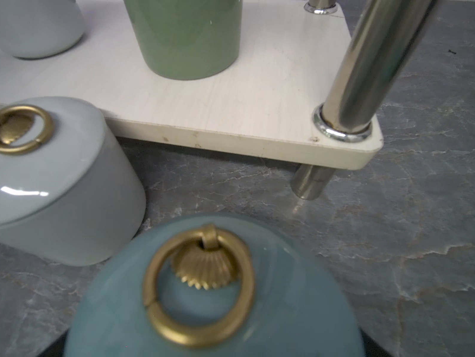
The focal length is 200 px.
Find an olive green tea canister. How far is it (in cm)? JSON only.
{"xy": [187, 32], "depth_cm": 12.2}
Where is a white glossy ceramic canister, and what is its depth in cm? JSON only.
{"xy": [54, 201], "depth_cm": 8.3}
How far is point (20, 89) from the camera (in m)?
0.153
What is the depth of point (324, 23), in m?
0.184
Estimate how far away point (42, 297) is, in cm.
13.3
